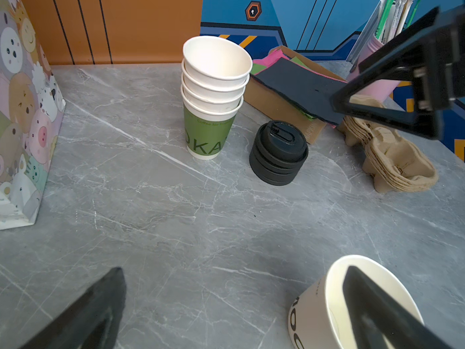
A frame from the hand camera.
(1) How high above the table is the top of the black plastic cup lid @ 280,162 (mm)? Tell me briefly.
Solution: It reaches 52mm.
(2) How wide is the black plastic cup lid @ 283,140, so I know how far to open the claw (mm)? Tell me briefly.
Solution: Looks like 78mm.
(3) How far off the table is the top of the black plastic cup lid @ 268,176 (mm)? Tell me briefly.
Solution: Its top is 24mm up.
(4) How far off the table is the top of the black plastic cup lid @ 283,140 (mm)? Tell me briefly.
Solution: Its top is 71mm up.
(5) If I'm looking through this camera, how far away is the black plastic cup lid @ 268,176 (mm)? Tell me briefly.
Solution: Approximately 370mm.
